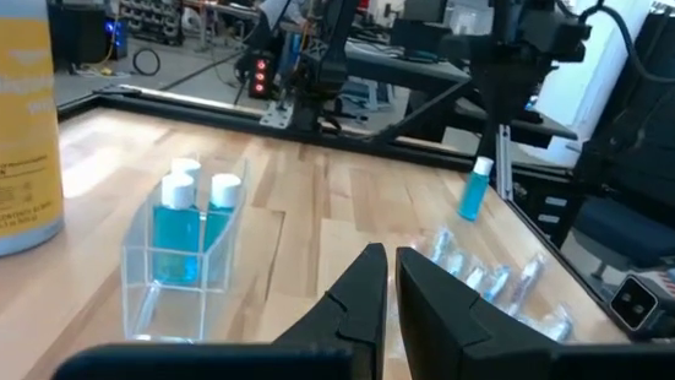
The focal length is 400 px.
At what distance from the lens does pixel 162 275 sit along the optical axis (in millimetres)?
324

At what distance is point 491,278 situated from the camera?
1.411ft

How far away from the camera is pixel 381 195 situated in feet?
1.955

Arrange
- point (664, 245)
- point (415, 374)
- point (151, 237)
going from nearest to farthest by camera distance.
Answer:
point (415, 374) → point (151, 237) → point (664, 245)

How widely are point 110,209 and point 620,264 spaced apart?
67.81 inches

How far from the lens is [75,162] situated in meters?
0.507

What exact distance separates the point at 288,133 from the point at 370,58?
0.444m

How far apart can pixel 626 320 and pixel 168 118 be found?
2.427 feet

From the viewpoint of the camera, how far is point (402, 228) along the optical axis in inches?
20.15

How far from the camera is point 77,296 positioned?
312mm

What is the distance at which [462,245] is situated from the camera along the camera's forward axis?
0.499 m

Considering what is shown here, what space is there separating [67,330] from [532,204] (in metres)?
0.797

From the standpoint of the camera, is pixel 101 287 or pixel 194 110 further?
pixel 194 110

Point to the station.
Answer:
(388, 292)

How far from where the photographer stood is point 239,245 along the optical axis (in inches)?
16.15

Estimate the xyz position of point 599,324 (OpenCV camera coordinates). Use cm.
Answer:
(27.3, 13.9, 39.6)

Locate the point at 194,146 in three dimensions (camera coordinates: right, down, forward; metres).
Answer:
(-0.223, -0.068, 0.629)

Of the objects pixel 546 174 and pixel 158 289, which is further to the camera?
pixel 546 174
